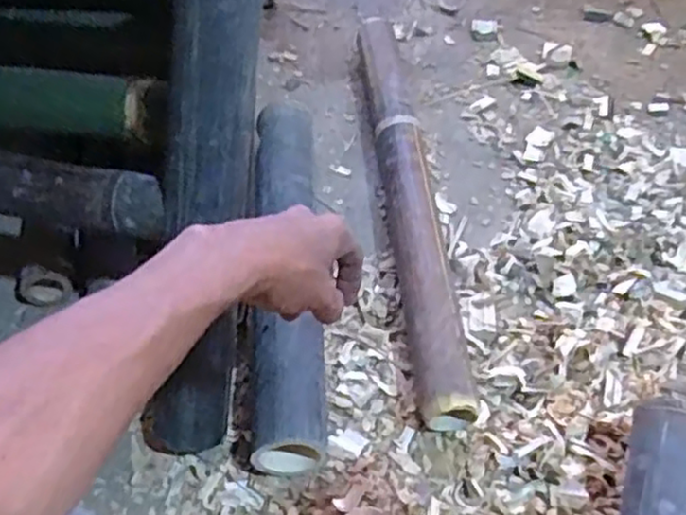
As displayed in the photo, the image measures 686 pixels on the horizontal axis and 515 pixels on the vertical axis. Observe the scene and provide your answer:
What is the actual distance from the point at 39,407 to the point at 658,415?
535mm

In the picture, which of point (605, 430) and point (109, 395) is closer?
point (109, 395)

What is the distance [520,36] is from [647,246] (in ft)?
1.407

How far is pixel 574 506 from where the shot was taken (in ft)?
2.137

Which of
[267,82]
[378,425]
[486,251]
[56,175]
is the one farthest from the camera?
[267,82]

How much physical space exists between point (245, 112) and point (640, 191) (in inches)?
21.38

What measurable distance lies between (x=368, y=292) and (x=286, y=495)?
24.8 centimetres

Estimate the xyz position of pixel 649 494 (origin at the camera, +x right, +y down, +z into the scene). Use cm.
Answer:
(25.3, 19.5, 58.7)

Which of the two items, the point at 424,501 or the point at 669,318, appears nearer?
the point at 424,501

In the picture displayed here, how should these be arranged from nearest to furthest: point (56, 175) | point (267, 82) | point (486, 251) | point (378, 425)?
1. point (56, 175)
2. point (378, 425)
3. point (486, 251)
4. point (267, 82)

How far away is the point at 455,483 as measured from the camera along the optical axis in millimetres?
693

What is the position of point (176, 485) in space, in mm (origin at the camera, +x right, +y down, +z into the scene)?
(-165, 226, 708)

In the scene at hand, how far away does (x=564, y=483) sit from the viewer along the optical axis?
0.670 metres

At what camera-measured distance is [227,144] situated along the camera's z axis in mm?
605

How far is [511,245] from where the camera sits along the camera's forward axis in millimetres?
855

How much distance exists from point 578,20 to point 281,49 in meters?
0.470

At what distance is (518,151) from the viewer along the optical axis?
3.121 ft

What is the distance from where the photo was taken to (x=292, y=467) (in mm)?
666

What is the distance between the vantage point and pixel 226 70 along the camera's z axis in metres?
0.578

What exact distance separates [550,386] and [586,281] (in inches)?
5.84

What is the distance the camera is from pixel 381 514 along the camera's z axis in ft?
2.227

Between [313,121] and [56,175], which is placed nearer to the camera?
[56,175]

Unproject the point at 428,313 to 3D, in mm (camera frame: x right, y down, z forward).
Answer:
(88, 58, 736)
